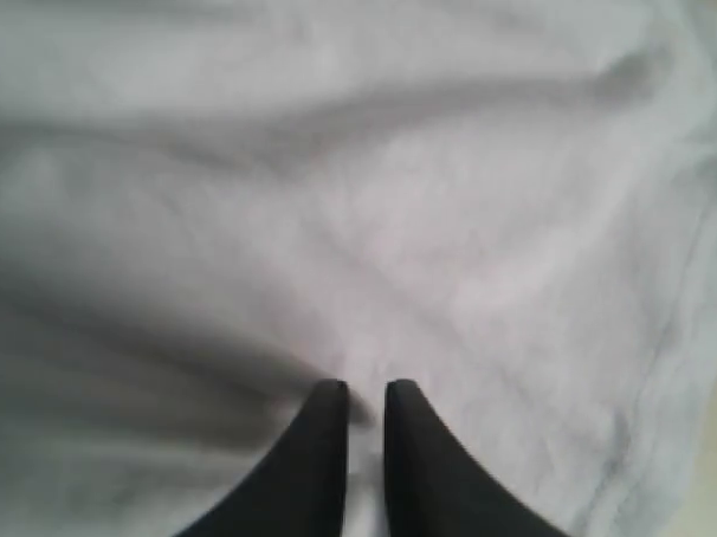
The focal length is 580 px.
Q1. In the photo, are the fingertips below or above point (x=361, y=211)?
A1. below

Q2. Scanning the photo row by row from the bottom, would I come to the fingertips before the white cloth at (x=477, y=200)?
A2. yes

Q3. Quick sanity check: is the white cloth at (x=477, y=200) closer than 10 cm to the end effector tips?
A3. yes

